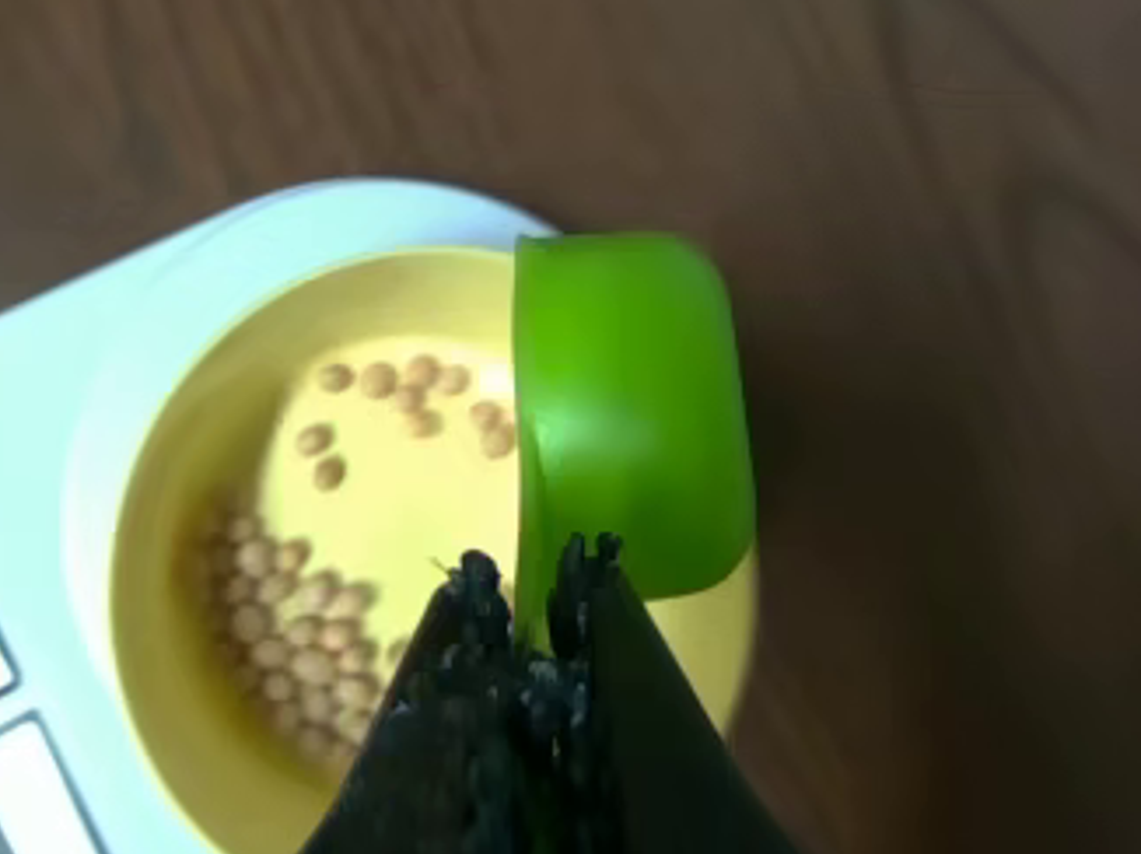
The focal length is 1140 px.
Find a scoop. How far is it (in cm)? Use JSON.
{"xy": [628, 365], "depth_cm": 11.5}
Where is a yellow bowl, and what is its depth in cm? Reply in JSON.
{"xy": [393, 306], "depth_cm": 23.2}
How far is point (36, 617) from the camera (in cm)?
23.9
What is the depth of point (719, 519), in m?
0.116
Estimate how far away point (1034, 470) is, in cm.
34.5
